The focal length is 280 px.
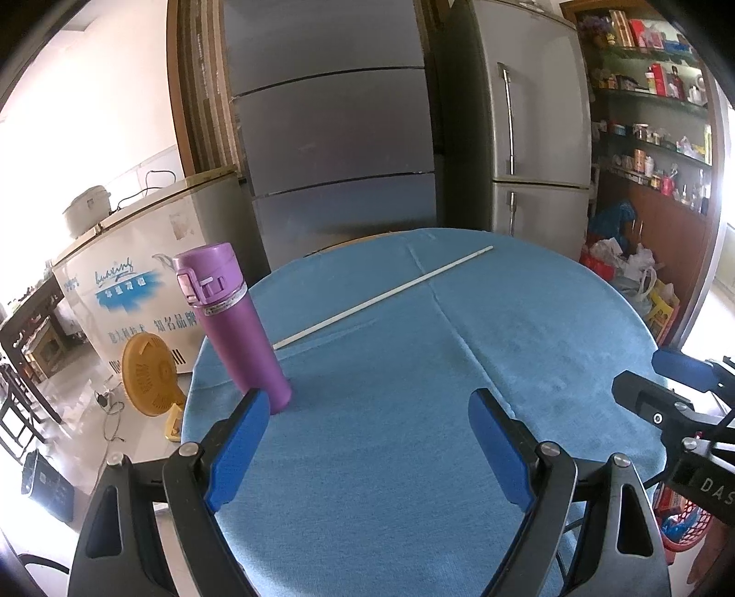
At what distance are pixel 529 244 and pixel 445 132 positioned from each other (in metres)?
0.89

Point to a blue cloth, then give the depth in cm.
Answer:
[413, 459], 26.6 cm

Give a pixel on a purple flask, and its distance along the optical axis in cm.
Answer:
(239, 321), 25.5 cm

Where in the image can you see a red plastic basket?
(684, 524)

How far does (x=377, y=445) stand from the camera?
0.28 m

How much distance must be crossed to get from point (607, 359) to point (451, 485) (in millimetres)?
317

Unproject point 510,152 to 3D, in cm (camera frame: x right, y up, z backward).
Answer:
(48.9, 54.8, -75.0)

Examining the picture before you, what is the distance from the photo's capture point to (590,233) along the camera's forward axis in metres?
1.18

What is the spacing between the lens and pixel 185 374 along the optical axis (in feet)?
3.90

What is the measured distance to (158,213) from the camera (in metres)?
0.75

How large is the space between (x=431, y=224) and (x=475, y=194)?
13.65 inches

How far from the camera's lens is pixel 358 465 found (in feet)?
0.88

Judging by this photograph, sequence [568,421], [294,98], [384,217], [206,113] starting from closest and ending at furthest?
[568,421], [294,98], [384,217], [206,113]

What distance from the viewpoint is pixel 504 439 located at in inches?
3.05

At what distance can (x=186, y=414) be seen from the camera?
13.00 inches

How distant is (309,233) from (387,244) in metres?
0.26

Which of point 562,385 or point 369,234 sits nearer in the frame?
point 562,385

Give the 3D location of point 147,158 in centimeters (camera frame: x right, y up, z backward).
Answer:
(-122.5, 87.3, -103.1)

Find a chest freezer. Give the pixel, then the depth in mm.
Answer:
(152, 256), 836 mm

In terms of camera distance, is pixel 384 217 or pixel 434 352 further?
pixel 384 217

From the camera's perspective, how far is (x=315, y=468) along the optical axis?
268mm

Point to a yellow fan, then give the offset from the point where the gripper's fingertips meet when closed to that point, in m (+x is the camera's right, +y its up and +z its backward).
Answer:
(147, 372), offset (-0.825, -0.185, -0.680)

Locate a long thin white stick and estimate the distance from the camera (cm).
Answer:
(380,298), 52.2 cm
